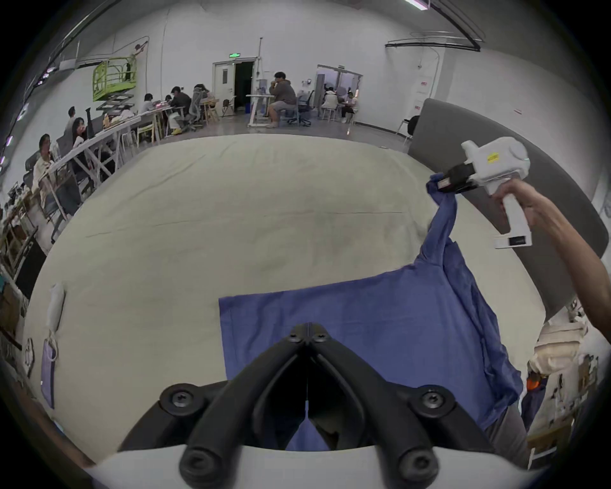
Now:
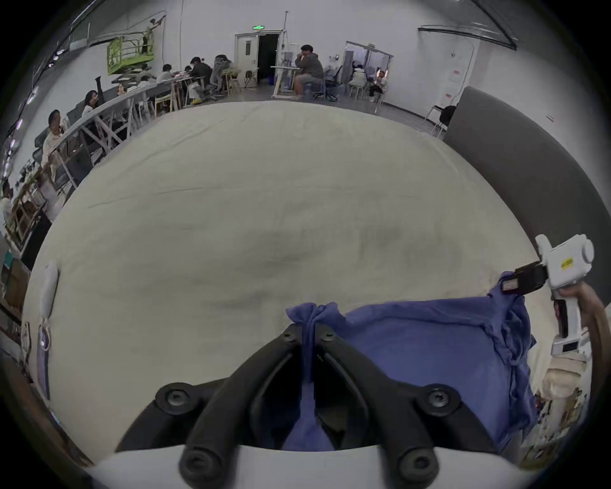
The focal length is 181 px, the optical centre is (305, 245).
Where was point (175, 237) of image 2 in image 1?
[172, 260]
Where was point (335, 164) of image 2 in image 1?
[299, 193]
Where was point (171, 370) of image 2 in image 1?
[173, 360]
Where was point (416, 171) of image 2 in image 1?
[373, 189]
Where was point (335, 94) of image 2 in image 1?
[308, 118]
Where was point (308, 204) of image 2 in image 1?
[274, 228]
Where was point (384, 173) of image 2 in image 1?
[342, 195]
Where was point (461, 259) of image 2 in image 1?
[414, 258]
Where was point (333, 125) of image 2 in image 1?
[300, 156]
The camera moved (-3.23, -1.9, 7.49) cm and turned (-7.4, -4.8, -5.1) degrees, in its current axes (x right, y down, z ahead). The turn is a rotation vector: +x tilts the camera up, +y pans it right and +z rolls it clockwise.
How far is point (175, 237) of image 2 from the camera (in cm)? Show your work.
Same point in image 1: (172, 260)
Lens distortion: too large to triangulate
Depth: about 22.5 cm
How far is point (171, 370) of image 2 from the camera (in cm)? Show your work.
Same point in image 1: (173, 360)
Lens distortion: too large to triangulate
Depth: about 12.7 cm
